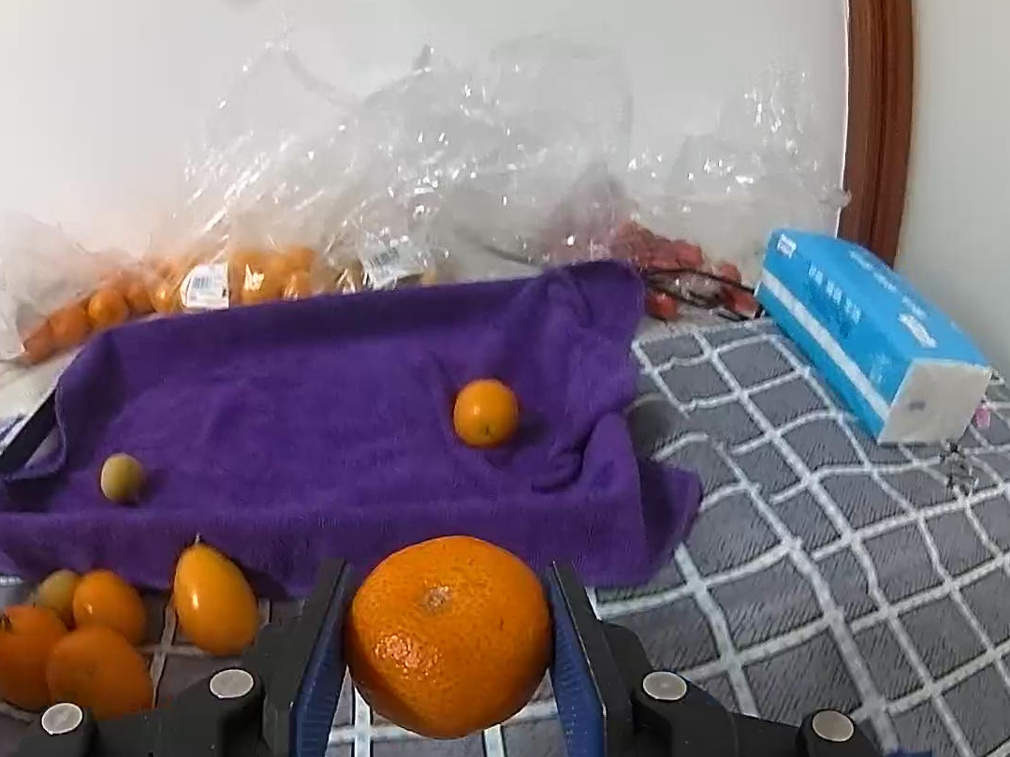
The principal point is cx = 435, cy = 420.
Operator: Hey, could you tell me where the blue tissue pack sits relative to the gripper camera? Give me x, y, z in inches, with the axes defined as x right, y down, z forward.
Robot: (8.9, -1.0, 8.4)
